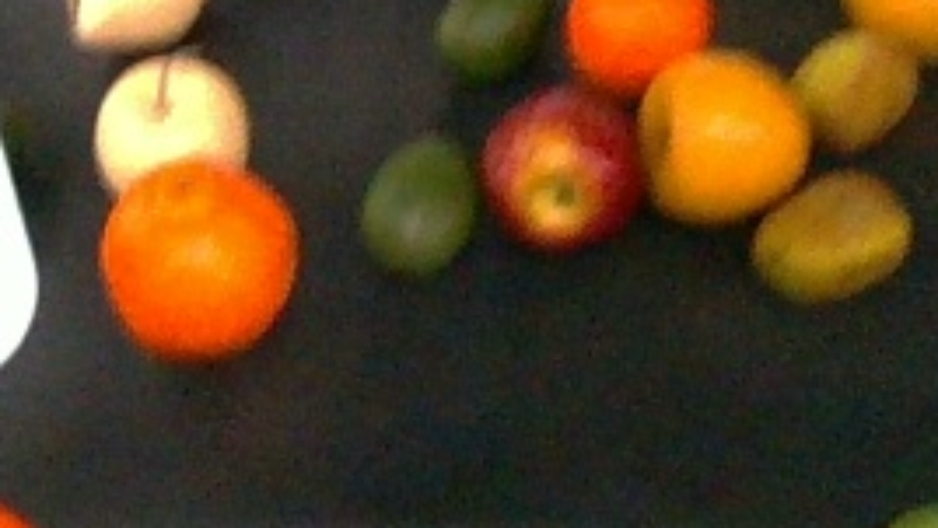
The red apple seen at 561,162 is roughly 8 cm across.
